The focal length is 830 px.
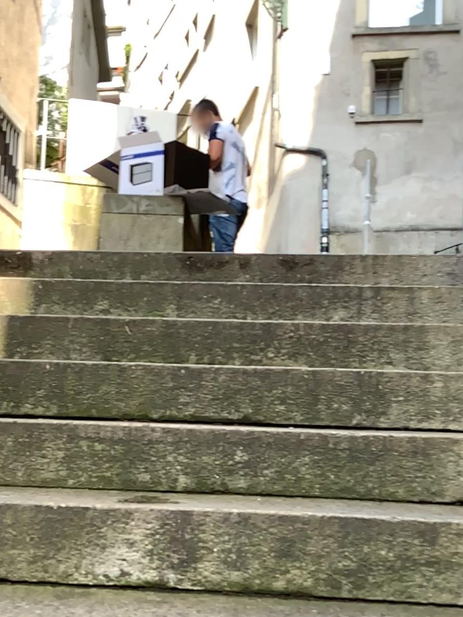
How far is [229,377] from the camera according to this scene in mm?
2422

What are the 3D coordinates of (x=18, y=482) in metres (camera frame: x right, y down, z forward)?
(-0.51, 0.41, 1.95)

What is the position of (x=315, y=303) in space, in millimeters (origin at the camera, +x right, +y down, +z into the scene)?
(292, -18, 2880)

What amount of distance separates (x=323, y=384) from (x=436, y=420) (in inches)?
13.7

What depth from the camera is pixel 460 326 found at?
8.75 ft

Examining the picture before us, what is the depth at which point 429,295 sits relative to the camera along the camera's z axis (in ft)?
9.45

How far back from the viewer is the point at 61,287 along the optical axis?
3.06m

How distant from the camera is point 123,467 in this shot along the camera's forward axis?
6.56 ft

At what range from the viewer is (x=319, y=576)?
5.31 ft

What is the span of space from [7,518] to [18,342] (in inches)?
38.3

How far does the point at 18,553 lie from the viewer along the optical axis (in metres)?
1.69

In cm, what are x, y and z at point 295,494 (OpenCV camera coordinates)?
(15, 44, 192)

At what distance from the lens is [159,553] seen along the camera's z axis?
5.45 ft

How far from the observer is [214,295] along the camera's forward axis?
2.96 metres
